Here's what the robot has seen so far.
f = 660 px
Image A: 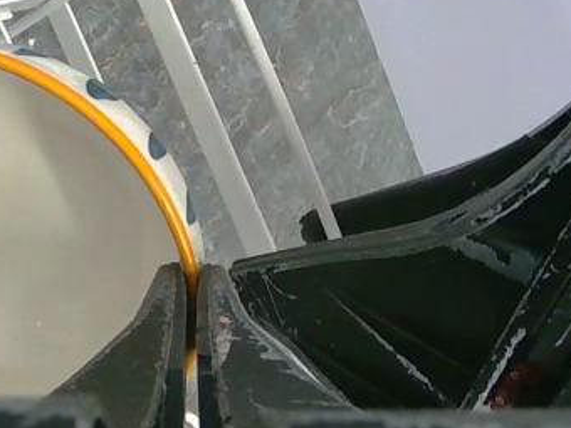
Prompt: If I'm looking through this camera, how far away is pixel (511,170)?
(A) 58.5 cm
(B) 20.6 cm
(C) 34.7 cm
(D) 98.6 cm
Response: (B)

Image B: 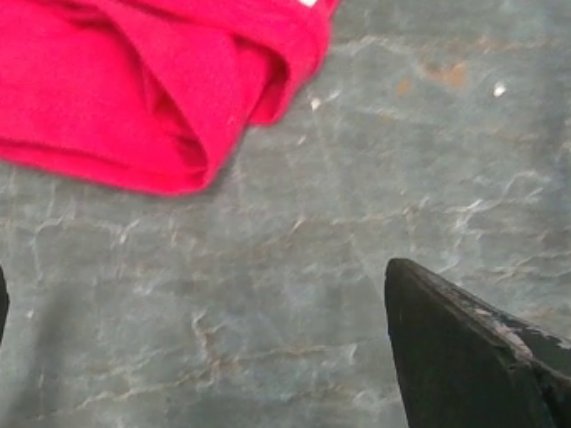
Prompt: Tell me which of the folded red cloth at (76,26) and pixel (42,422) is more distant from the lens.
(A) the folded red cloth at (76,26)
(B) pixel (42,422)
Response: (A)

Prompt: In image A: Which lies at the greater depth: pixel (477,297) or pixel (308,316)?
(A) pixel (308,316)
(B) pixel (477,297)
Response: (A)

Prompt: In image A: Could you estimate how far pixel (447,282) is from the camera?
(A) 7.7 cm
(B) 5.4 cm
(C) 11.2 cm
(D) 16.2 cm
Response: (D)

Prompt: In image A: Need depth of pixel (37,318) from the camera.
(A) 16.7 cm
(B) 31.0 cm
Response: (A)

